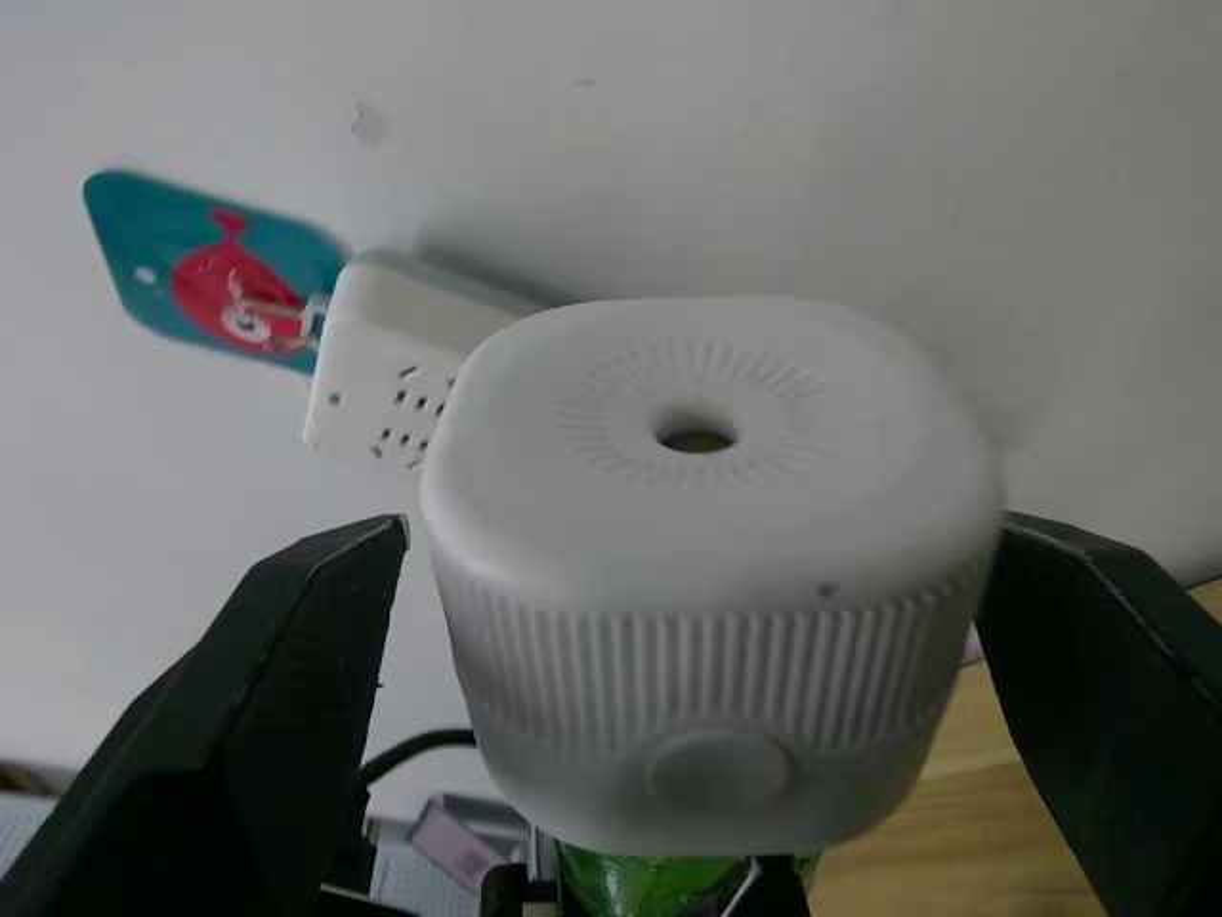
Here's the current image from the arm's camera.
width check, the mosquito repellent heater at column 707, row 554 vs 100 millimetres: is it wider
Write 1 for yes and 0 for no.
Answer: 0
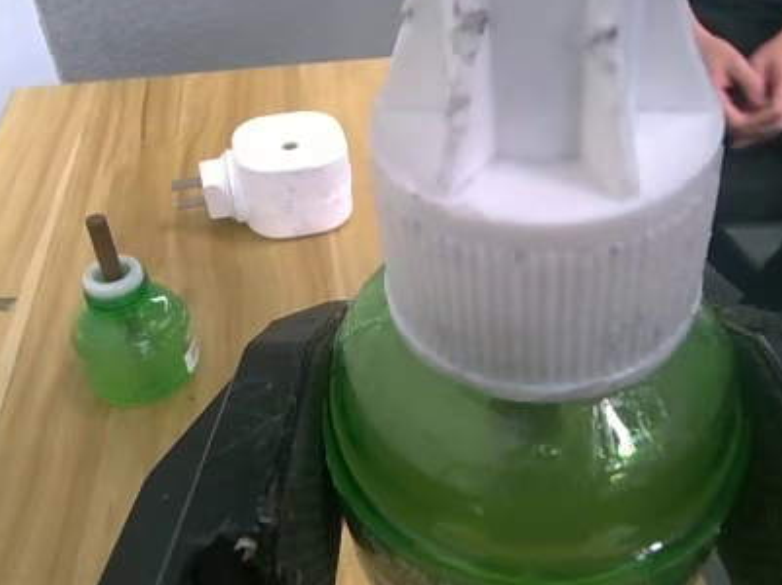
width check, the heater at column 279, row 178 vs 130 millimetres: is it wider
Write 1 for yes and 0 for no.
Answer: 0
